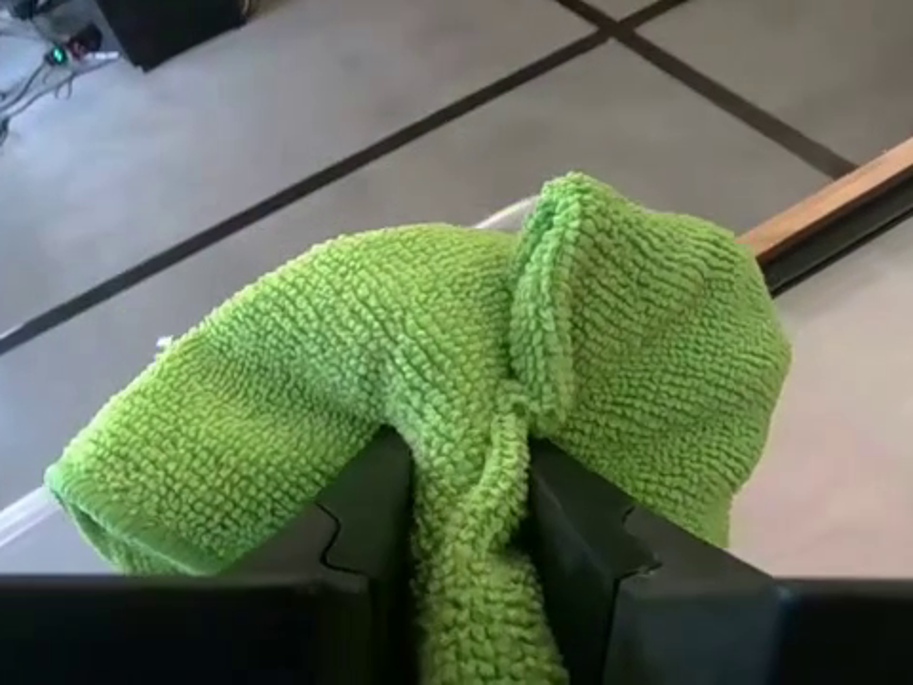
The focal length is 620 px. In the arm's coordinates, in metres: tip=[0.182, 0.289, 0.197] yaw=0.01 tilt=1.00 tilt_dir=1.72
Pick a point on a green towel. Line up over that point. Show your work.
Green towel: at (457, 400)
Spot straight below the gripper: (460, 455)
Offset right in the image ≈ 0.002 m
Offset up in the image ≈ -0.001 m
Image right, in the arm's axes = (cos(yaw), sin(yaw)) = (cos(0.01), sin(0.01)) = (1.000, 0.010)
Image up, in the arm's axes = (-sin(yaw), cos(yaw)) = (-0.010, 1.000)
Move = offset right · image right + offset up · image up = 0.002 · (1.000, 0.010) + (-0.001) · (-0.010, 1.000) = (0.002, -0.001) m
Goal = tip + move = (0.182, 0.289) + (0.002, -0.001) = (0.184, 0.288) m
Distance to move = √(0.002² + (-0.001)²) = 0.002 m
Lined up to begin with (within 0.02 m)? 0.002 < 0.02, so yes
